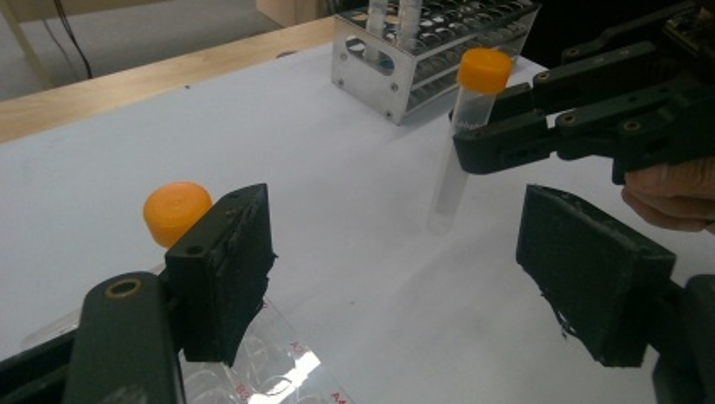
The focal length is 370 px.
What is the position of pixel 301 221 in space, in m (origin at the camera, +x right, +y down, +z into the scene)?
(-0.040, 0.015, 0.270)

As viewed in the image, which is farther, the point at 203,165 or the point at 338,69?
the point at 338,69

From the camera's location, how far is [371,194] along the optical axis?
0.296m

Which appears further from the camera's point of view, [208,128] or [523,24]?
[523,24]

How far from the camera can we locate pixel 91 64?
159.9 cm

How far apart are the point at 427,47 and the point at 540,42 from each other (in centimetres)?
38.9

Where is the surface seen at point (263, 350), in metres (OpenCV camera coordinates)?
(-0.035, 0.057, 0.139)

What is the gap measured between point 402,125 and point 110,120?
0.269 meters

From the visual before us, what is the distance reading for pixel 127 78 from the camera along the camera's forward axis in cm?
40.6

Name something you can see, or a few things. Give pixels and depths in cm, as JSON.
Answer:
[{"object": "held tube", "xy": [471, 127], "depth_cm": 17.0}, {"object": "orange cap", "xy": [172, 209], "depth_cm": 11.5}]

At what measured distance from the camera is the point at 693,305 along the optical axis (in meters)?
0.058

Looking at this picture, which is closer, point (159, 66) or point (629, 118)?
point (629, 118)

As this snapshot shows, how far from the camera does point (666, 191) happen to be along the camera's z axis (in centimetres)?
15.1

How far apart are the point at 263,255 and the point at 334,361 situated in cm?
13.8

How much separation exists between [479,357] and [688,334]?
0.174m

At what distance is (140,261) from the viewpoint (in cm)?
23.4

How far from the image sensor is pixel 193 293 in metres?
0.067

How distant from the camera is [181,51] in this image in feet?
5.813
